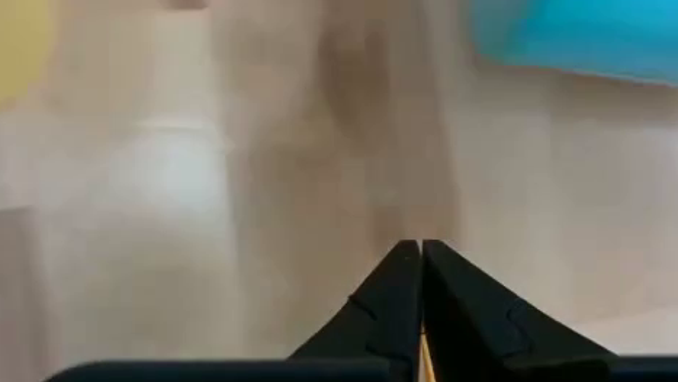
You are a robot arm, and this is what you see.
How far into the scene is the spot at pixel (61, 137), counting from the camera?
11.8 centimeters.
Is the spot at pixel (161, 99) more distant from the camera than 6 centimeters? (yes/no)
Yes.
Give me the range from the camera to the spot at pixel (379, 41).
12.4 centimeters.
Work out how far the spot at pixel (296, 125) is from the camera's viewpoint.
12.2 centimeters.
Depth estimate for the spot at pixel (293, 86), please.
12.2 centimeters.
